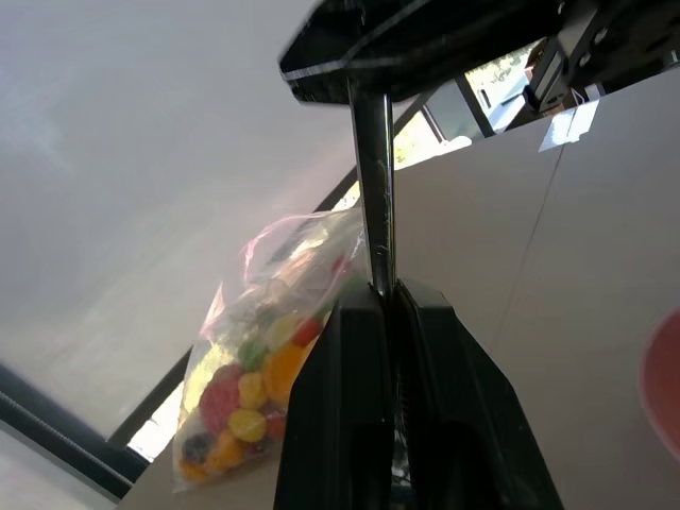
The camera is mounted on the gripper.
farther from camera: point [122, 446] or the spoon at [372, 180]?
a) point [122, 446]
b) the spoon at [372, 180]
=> a)
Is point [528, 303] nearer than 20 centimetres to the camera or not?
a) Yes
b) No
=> b)
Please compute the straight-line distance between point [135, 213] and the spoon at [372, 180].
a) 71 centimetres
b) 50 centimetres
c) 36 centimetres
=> a)
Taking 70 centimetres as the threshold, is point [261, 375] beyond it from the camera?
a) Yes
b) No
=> b)
